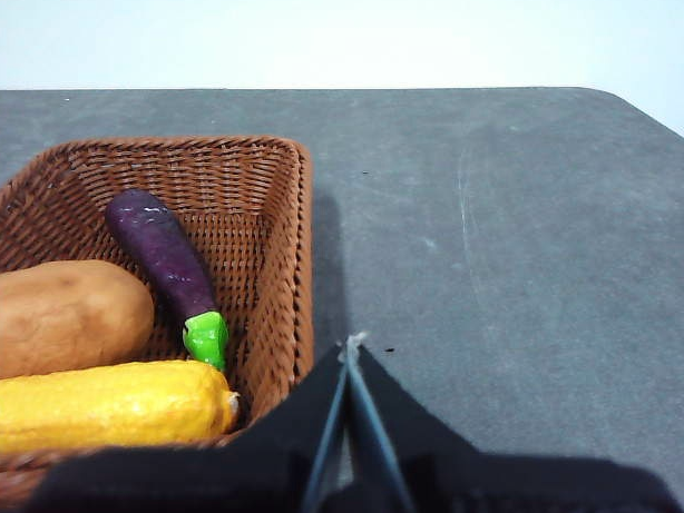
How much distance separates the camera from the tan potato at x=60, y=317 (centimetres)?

22.3

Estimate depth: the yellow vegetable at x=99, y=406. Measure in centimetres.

19.9

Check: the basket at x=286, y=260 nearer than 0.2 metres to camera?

no

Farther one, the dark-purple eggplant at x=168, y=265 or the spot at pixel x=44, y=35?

spot at pixel x=44, y=35

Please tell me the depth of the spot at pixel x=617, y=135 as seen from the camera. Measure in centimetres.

58.0

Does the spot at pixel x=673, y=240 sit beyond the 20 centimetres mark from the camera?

yes

